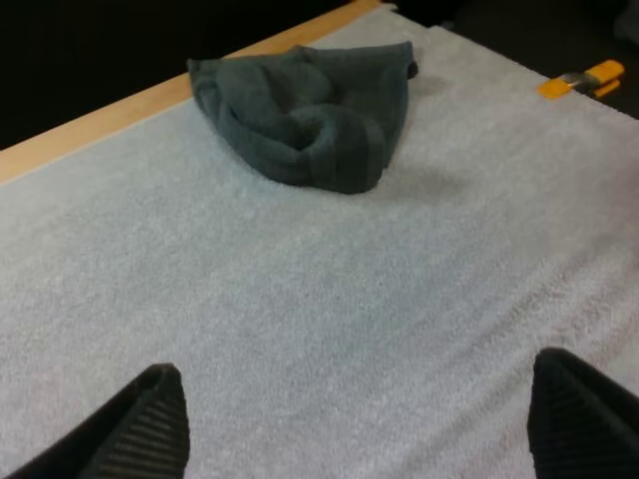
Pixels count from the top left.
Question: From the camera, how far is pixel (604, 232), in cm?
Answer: 56.8 centimeters

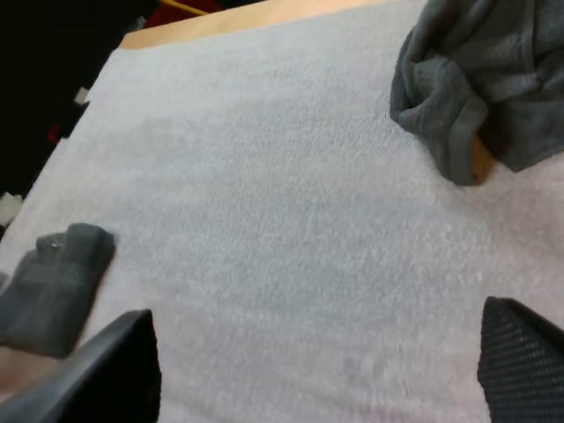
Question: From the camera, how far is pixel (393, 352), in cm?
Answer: 39.9 centimeters

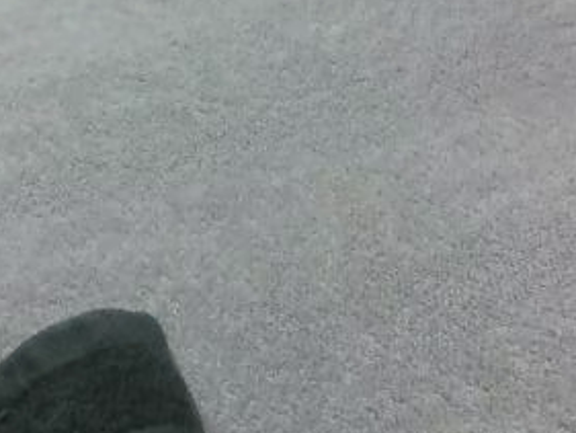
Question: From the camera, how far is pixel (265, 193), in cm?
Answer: 48.4 centimeters

